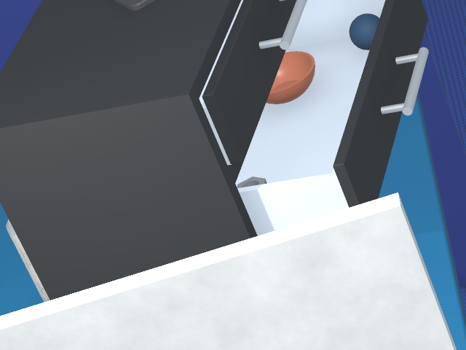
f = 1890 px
Query: Estimate the real-world distance between pixel <295, 140> and the ball seen at <363, 30>.
Result: 0.17 meters
Query: Tell me how far into the scene the ball seen at <363, 30> sits, measured from the camera.
Result: 2.19 meters
Query: How far off is pixel <316, 109> from whoever took this picture?
Result: 2.16 meters
Query: checking depth order, pixel <451, 125> or pixel <10, 226> nearer the camera?
Result: pixel <10, 226>
Query: i need the depth for pixel <53, 39>
Result: 2.05 meters
